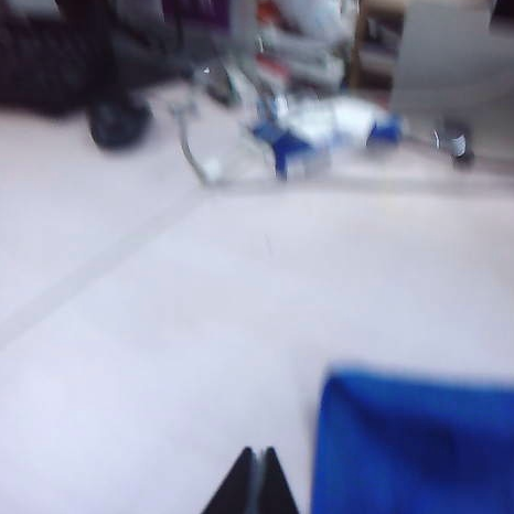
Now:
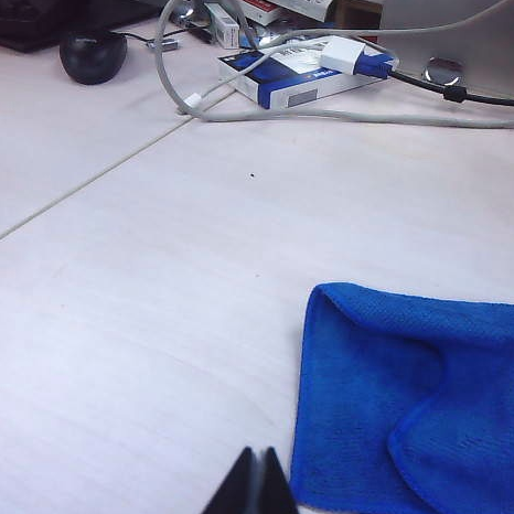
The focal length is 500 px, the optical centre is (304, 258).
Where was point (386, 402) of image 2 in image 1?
[398, 489]
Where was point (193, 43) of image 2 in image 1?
[212, 105]
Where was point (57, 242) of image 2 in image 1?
[86, 317]
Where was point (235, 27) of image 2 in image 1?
[254, 95]
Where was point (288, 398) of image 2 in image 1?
[304, 482]
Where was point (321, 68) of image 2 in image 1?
[334, 134]
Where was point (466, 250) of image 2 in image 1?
[475, 323]
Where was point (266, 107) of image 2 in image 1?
[283, 176]
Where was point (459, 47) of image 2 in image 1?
[467, 111]
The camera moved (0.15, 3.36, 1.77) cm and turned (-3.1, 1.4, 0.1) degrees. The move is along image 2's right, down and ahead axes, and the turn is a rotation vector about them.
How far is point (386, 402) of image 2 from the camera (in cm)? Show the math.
Same point in image 1: (398, 489)
Lens distortion: small
With the camera's turn undone = (398, 489) rotated by (3.1, -1.4, -0.1) degrees = (384, 456)
Parallax in y = 456 - 402 = 54 px
Pixels from centre = 456 - 258 = 198 px
Depth = (focal length * move down - pixels from centre * move ahead) / parallax = (500 * 3.36 - 198 * 1.77) / 54 = (1680 - 350.46) / 54 = 1329.54 / 54 = 24.6 cm
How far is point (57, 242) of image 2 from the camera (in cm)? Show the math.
Same point in image 1: (86, 317)
Lens distortion: small
With the camera's turn undone = (86, 317) rotated by (3.1, -1.4, -0.1) degrees = (73, 291)
Parallax in y = 291 - 242 = 49 px
Pixels from centre = 291 - 258 = 33 px
Depth = (focal length * move down - pixels from centre * move ahead) / parallax = (500 * 3.36 - 33 * 1.77) / 49 = (1680 - 58.41) / 49 = 1621.59 / 49 = 33.1 cm
